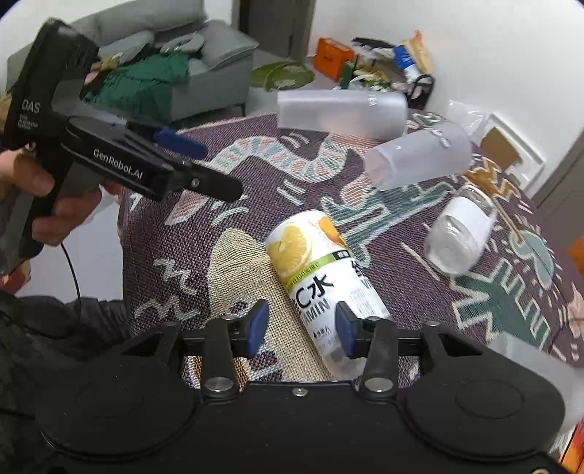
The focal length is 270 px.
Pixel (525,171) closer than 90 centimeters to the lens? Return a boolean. False
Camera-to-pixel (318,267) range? 19.4 centimeters.
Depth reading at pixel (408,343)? 8.7 centimeters.
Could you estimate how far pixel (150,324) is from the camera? 20.7 centimeters.
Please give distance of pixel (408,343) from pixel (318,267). 11.1 centimeters.
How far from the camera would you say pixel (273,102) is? 185.6 centimeters.
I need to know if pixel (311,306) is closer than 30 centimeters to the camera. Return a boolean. True
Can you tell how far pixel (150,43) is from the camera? 127.9 centimeters.
